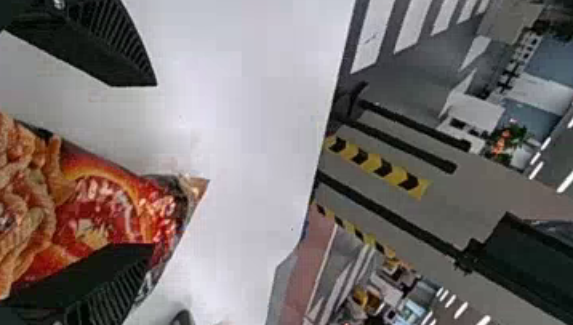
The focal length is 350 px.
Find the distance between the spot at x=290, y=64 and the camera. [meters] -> Depth: 0.44 meters.
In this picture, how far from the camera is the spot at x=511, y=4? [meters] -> 6.00 meters, roughly.
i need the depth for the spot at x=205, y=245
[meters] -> About 0.48 meters from the camera.
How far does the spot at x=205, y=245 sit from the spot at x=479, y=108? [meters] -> ~7.38 meters
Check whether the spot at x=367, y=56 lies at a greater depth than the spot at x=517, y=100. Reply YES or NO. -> NO.
